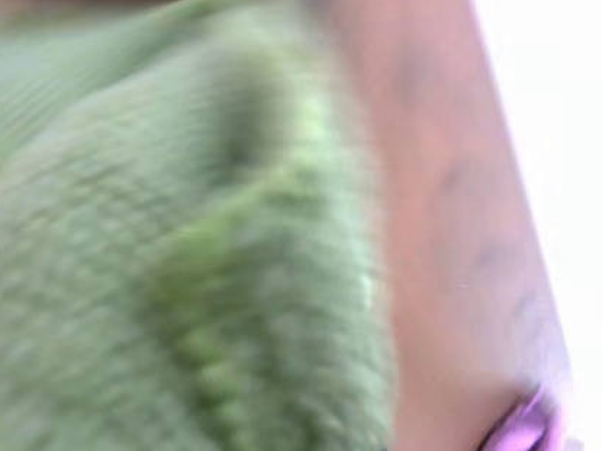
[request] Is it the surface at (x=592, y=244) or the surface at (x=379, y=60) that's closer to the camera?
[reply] The surface at (x=379, y=60), I think.
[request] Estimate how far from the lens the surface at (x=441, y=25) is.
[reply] Roughly 0.257m from the viewpoint.
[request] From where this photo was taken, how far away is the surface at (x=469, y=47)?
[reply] It's 0.284m away.
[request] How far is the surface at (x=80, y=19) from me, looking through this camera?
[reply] Approximately 0.127m.
